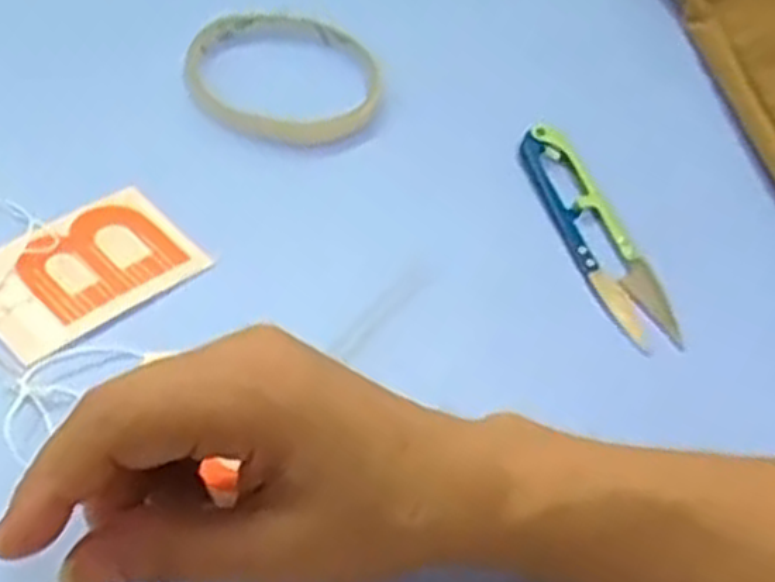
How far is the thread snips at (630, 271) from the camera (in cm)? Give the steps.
Endpoints: (533, 125), (679, 350)
Physical span ≈ 11.2 cm
Span in the image = √((679 - 533)² + (350 - 125)²) = 268 px
Focal length ≈ 1050 px
Depth = focal length × physical span / span in the image = 1050 × 11.2 / 268 = 43.9 cm
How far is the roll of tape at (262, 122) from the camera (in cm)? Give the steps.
Endpoints: (184, 57), (382, 102)
Physical span ≈ 9.1 cm
Span in the image = √((382 - 184)² + (102 - 57)²) = 203 px
Depth = focal length × physical span / span in the image = 1050 × 9.1 / 203 = 47.1 cm
